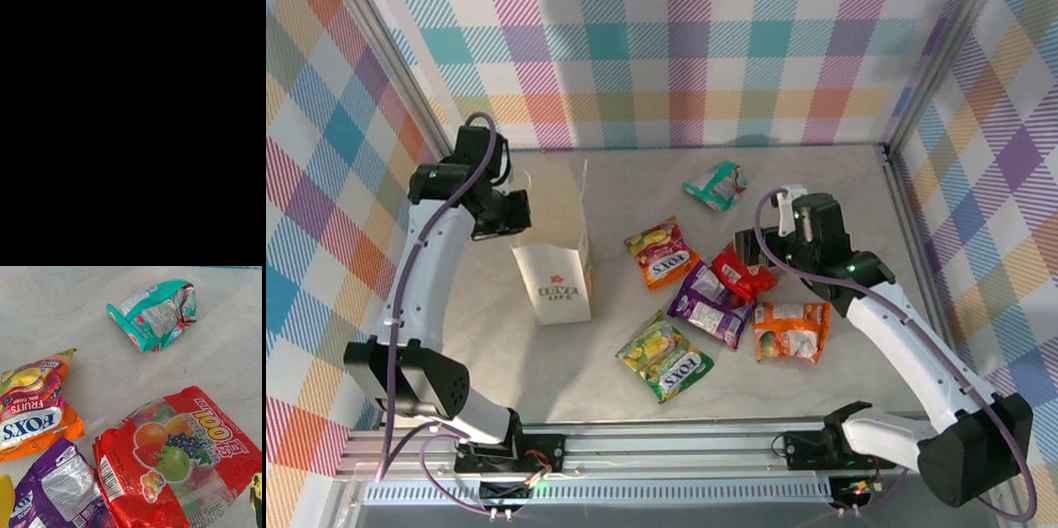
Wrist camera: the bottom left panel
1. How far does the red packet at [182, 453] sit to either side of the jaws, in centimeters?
5.4 cm right to line up with the red packet at [182, 453].
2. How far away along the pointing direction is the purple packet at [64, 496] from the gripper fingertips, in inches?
It's 5.0 in.
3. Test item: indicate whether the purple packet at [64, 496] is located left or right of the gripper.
Should be left.
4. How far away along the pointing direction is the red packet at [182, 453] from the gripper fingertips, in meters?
Around 0.126 m forward.
